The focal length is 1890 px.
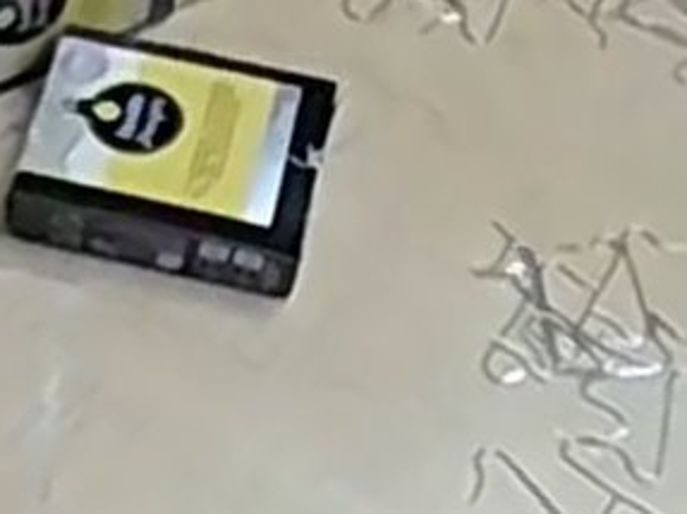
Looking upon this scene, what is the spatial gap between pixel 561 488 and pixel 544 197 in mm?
87

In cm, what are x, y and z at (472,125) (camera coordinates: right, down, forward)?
(3.4, -3.4, 50.6)

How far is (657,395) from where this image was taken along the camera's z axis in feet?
1.514

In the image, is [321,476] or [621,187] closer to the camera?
[321,476]

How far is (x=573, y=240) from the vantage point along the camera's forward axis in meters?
0.486

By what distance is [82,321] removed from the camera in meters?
0.446

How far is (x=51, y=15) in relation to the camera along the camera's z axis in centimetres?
47.3

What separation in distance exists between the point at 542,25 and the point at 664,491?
0.149m

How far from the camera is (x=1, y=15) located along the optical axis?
465mm

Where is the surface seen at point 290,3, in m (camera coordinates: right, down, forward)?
(-0.015, -0.069, 0.522)

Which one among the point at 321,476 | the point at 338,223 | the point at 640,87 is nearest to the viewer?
the point at 321,476

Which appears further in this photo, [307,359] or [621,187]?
[621,187]

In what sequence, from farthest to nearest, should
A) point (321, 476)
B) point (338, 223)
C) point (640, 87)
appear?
point (640, 87), point (338, 223), point (321, 476)

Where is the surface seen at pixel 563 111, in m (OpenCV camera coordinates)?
(0.058, -0.039, 0.515)

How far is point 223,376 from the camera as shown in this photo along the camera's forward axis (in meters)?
0.444

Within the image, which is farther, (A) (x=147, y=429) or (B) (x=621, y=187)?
(B) (x=621, y=187)

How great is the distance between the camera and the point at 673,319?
47.6cm

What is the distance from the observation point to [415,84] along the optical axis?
51.1cm

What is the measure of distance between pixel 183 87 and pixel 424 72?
77mm

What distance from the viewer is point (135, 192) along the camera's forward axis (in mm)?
451

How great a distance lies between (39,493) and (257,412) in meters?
0.055

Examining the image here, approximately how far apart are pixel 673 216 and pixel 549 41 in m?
0.066

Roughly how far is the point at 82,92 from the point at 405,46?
0.100 meters
